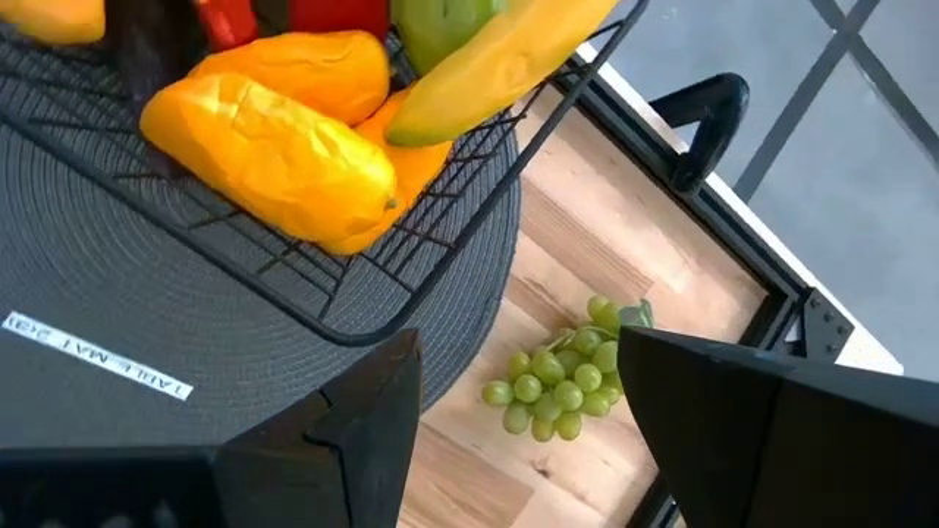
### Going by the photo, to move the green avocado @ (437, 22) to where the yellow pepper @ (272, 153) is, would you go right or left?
left

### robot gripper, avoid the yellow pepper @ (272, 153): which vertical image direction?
down

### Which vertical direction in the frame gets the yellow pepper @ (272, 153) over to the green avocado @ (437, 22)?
up

